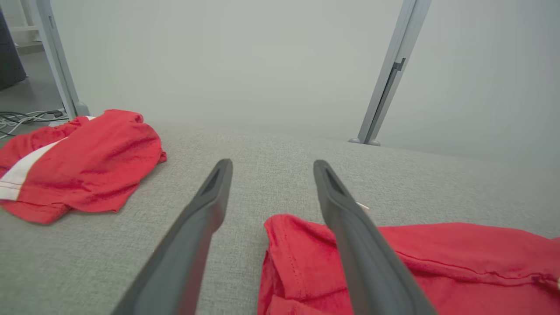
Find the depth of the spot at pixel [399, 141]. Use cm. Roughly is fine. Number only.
72

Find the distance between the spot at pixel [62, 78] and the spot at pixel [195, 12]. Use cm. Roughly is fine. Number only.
53

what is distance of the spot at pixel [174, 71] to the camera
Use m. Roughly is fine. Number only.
0.64

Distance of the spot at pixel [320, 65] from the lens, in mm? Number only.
599

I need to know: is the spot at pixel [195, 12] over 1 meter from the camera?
No

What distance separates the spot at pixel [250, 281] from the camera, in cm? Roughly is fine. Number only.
17

